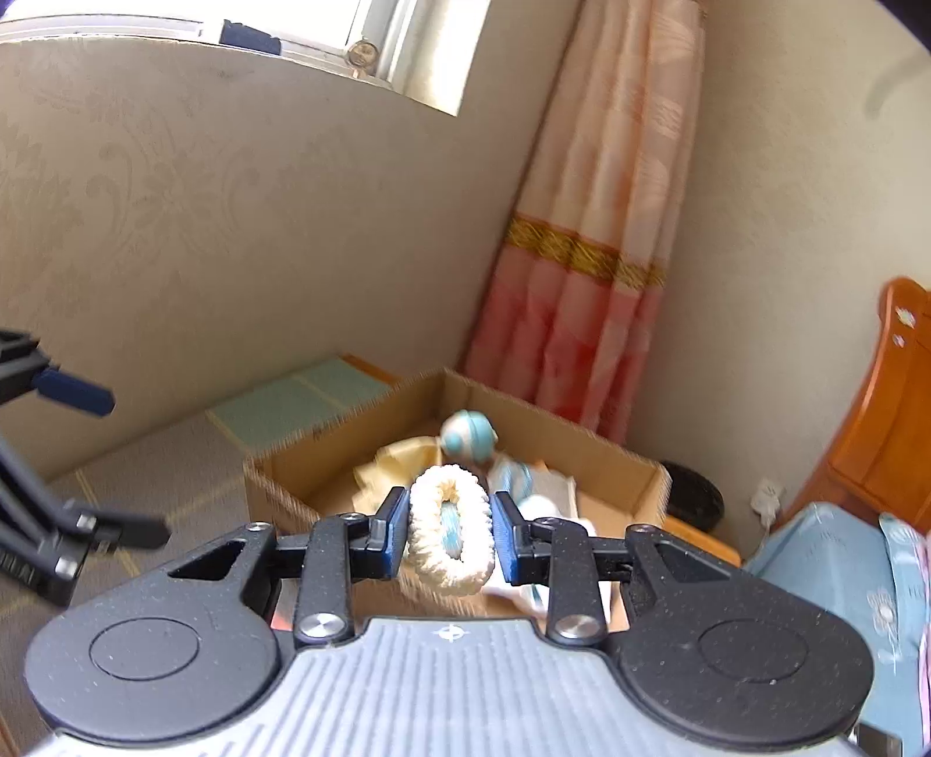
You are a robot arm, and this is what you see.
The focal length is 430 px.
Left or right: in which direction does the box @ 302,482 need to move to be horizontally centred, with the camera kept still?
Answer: right
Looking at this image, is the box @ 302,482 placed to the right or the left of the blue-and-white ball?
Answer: left
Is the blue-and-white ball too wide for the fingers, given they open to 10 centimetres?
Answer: no
